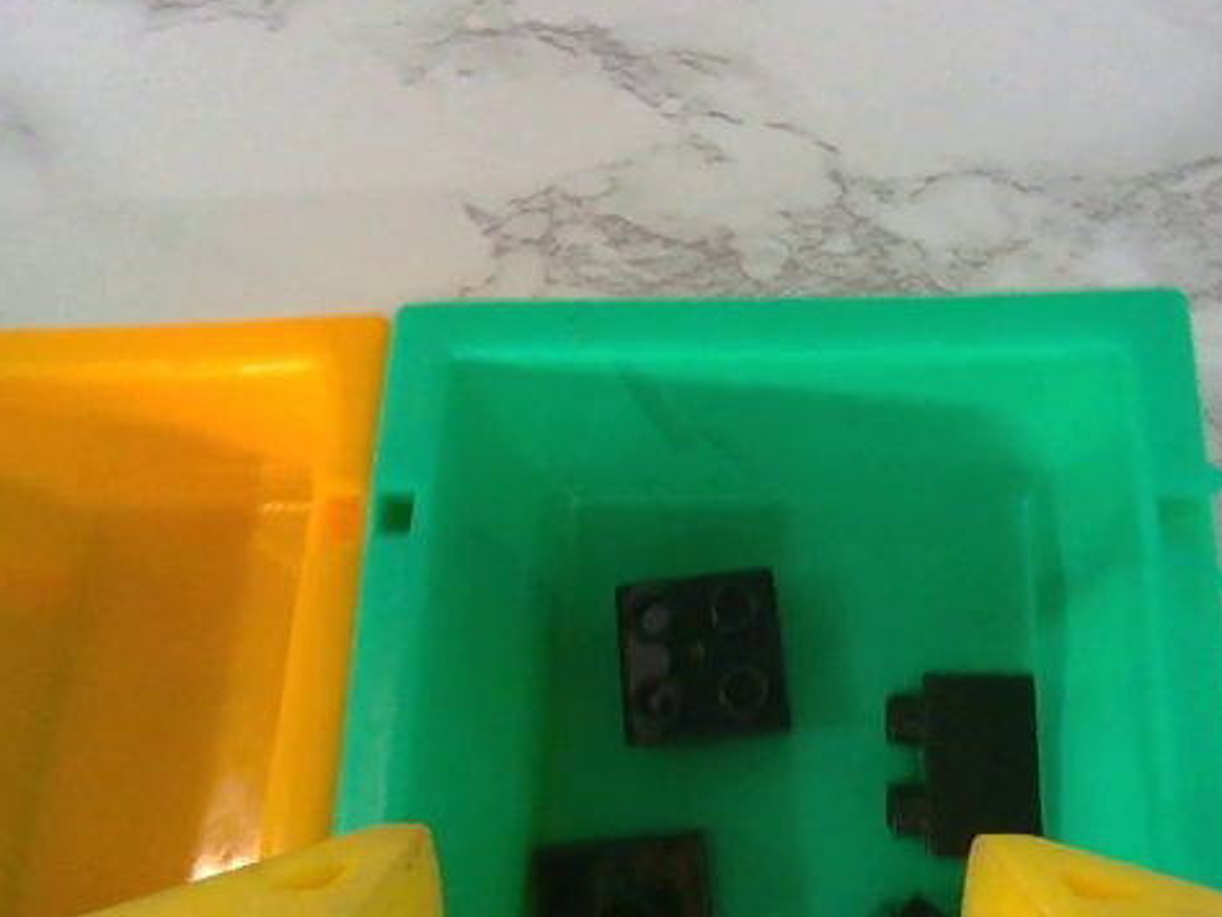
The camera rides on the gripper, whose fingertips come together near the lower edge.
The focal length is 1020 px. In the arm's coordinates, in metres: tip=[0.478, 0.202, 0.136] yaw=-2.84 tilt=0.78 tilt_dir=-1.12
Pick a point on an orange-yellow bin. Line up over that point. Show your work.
Orange-yellow bin: at (120, 510)
Spot straight below the gripper: (789, 864)
Error right in the picture ≈ -0.155 m
Error up in the picture ≈ 0.077 m
Picture right, in the arm's axes = (cos(yaw), sin(yaw)) = (cos(-2.84), sin(-2.84)) = (-0.955, -0.297)
Picture up, in the arm's axes = (-sin(yaw), cos(yaw)) = (0.297, -0.955)
Move = error right * picture right + error up * picture up = -0.155 * (-0.955, -0.297) + 0.077 * (0.297, -0.955) = (0.171, -0.027) m
New position = tip + move = (0.478, 0.202) + (0.171, -0.027) = (0.649, 0.175) m
Distance to move = sqrt(0.171^2 + (-0.027)^2) = 0.173 m
Lined up to begin with (within 0.02 m)? 0.173 >= 0.02, so no
